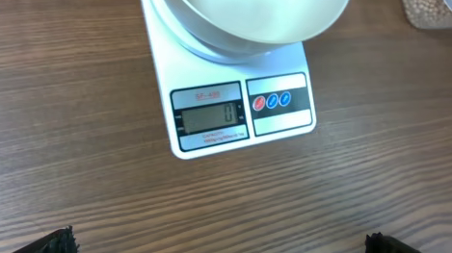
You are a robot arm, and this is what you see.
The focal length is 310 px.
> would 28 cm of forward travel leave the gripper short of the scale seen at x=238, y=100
no
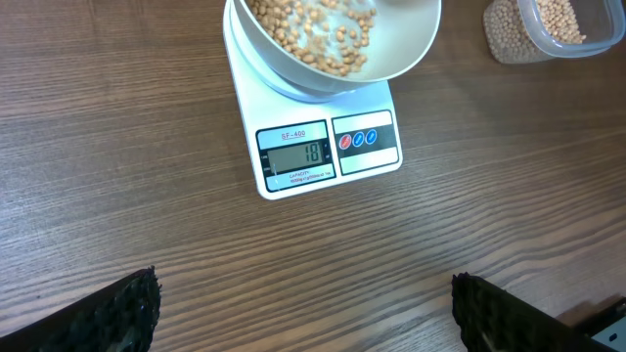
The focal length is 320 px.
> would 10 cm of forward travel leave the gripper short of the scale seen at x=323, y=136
yes
